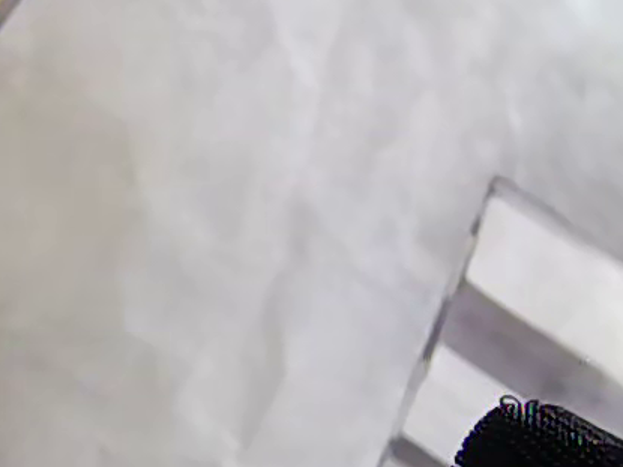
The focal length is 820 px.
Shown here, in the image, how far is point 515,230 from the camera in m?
0.705

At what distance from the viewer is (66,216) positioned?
538 millimetres

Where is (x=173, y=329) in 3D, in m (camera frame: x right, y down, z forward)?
(-0.093, 0.064, 0.552)

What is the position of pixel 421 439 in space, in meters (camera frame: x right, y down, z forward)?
(0.076, 0.149, 0.617)

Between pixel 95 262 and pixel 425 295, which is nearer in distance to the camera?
pixel 95 262

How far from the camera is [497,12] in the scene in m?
0.762

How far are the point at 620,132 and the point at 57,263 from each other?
0.496 m

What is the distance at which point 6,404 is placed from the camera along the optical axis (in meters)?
0.486

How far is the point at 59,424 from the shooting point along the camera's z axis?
1.638 ft

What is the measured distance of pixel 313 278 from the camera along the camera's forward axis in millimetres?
613

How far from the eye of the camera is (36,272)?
51.8 cm

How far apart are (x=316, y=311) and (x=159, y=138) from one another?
166 millimetres

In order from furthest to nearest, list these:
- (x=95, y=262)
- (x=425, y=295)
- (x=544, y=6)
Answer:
(x=544, y=6) → (x=425, y=295) → (x=95, y=262)

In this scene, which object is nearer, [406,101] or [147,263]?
[147,263]

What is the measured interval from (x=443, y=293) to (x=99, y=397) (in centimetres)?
27.7

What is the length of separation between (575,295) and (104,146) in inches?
15.28

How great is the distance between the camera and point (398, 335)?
63.2 cm

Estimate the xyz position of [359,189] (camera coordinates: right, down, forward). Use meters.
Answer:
(0.031, -0.030, 0.651)

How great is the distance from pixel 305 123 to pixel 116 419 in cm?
26.5

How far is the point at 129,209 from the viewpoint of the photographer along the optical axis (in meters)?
0.561

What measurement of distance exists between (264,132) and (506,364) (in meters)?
0.250

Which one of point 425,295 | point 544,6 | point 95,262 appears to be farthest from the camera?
point 544,6

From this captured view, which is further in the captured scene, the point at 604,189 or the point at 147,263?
the point at 604,189
